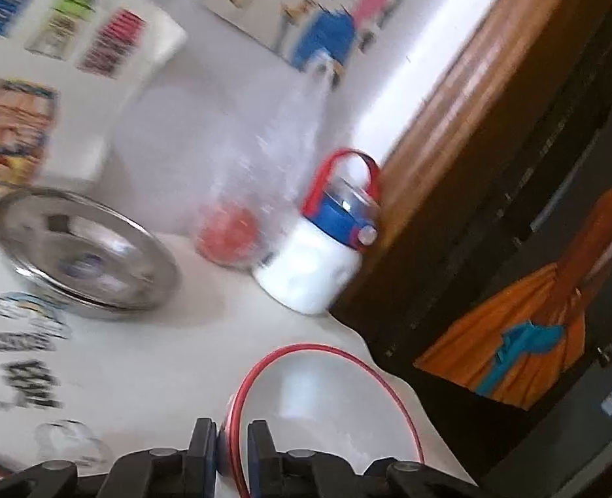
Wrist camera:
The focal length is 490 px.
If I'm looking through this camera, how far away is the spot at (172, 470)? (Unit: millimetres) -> 97
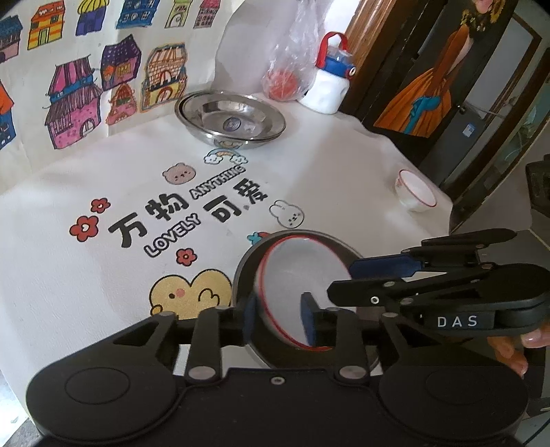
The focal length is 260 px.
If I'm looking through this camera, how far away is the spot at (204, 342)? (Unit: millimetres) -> 74
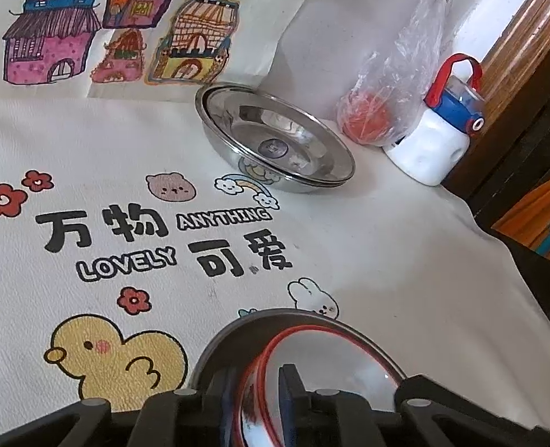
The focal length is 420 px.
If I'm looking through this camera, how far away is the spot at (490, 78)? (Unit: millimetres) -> 587
